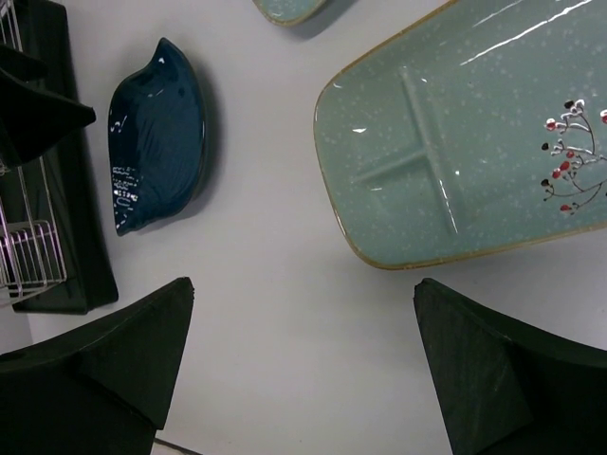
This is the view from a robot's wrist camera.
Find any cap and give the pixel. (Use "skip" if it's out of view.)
skip
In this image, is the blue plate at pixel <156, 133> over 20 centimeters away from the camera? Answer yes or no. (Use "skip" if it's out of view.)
Yes.
